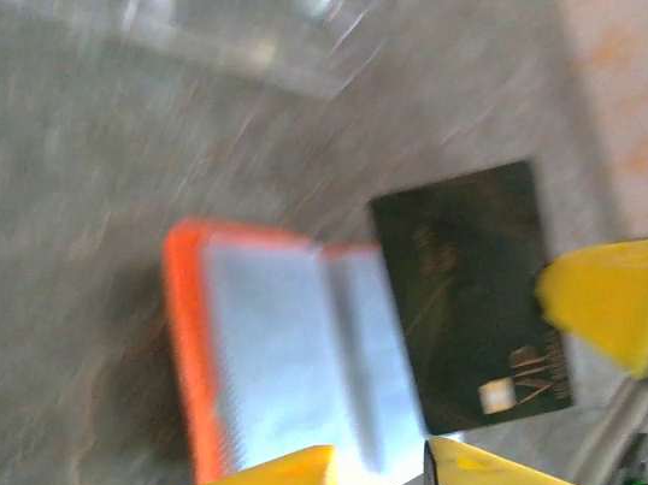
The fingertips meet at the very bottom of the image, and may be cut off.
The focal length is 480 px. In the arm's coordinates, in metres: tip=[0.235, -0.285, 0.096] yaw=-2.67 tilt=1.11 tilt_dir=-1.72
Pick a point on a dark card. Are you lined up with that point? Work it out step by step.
Dark card: at (461, 240)
Going straight down, the gripper lands at: (189, 468)
Error right in the picture: about 0.045 m
Error up in the picture: about 0.068 m
Picture right, in the arm's axes = (cos(yaw), sin(yaw)) = (cos(-2.67), sin(-2.67)) = (-0.891, -0.454)
Picture up, in the arm's axes = (-sin(yaw), cos(yaw)) = (0.454, -0.891)
Move = error right * picture right + error up * picture up = 0.045 * (-0.891, -0.454) + 0.068 * (0.454, -0.891) = (-0.009, -0.081) m
Goal = tip + move = (0.235, -0.285) + (-0.009, -0.081) = (0.226, -0.366) m
Distance to move = sqrt((-0.009)^2 + (-0.081)^2) = 0.081 m
Lined up (within 0.02 m)? 0.081 >= 0.02, so no
